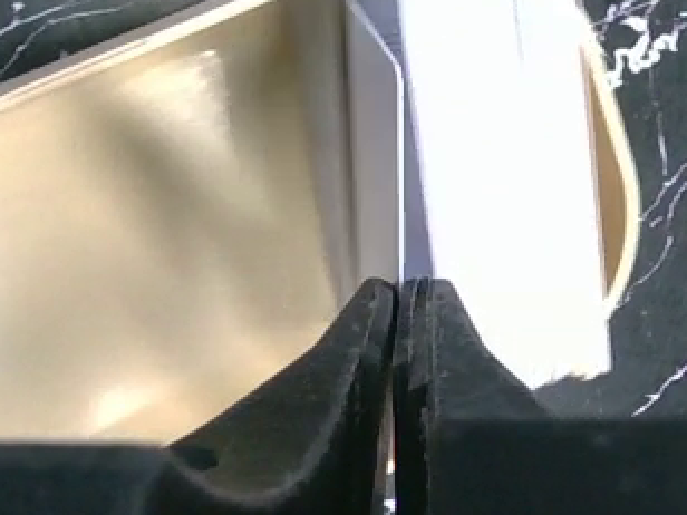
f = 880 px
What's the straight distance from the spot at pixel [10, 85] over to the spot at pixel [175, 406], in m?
My estimate is 0.082 metres.

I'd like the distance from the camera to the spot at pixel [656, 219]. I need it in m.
Roughly 0.245 metres from the viewpoint.

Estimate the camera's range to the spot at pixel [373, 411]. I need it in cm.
It's 9.3 centimetres away.

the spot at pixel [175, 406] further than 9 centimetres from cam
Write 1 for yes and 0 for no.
1

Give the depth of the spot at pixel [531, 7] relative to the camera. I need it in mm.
Around 169 millimetres.

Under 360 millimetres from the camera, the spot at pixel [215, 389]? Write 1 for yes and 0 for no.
1

